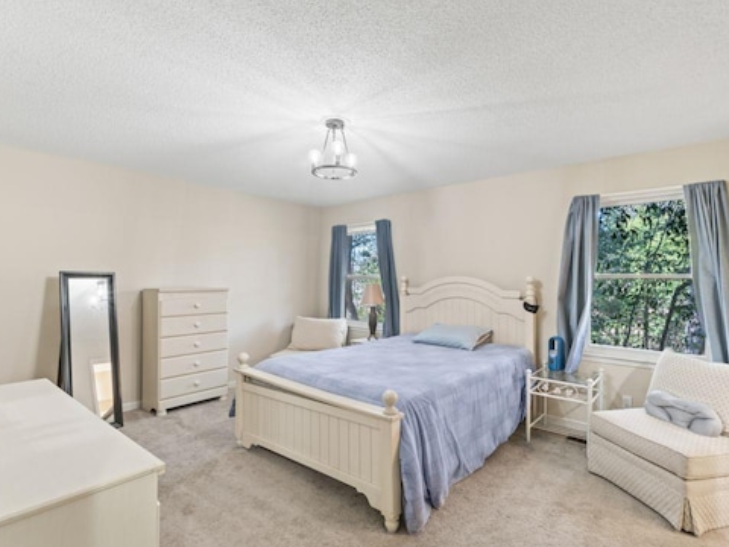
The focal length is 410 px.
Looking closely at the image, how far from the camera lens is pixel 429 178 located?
13.5 feet

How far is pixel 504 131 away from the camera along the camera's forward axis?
2.82m

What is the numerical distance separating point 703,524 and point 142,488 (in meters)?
2.62

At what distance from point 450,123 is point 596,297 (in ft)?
6.82

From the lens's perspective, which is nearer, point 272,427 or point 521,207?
point 272,427

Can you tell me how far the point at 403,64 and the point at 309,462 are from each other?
2382 mm

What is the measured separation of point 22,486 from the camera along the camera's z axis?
1172mm

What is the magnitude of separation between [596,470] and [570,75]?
2.46 meters

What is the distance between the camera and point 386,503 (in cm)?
216

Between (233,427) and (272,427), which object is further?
(233,427)

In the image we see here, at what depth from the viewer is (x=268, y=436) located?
2.99 meters

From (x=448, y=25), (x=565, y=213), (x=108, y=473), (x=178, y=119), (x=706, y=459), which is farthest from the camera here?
(x=565, y=213)

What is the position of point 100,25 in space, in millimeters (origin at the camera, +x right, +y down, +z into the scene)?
(-1092, -1038, 1792)

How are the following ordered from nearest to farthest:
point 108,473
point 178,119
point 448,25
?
1. point 108,473
2. point 448,25
3. point 178,119

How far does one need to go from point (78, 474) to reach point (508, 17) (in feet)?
7.03

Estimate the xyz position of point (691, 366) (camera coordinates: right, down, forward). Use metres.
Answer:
(2.18, 0.62, 2.59)

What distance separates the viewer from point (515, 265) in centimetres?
389

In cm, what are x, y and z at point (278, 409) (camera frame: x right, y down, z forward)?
(-58, 94, 289)

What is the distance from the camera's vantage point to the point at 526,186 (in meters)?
3.83

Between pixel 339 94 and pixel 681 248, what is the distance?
288 centimetres

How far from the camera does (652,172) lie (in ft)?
10.3

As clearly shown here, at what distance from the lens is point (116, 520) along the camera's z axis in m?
1.21

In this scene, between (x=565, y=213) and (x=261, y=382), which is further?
(x=565, y=213)
